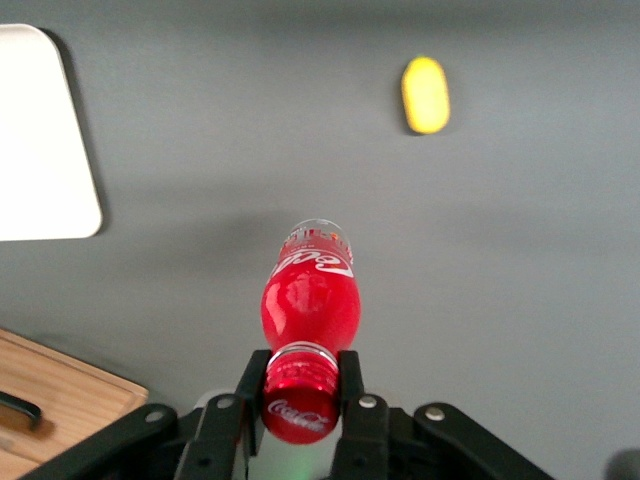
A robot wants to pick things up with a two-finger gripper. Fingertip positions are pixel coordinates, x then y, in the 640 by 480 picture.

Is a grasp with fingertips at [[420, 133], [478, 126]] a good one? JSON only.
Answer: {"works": false, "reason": "finger_hits_object"}

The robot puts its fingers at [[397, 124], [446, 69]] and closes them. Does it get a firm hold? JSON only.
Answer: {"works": true}

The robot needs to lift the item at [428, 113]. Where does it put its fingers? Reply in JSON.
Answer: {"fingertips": [[395, 102], [448, 90]]}

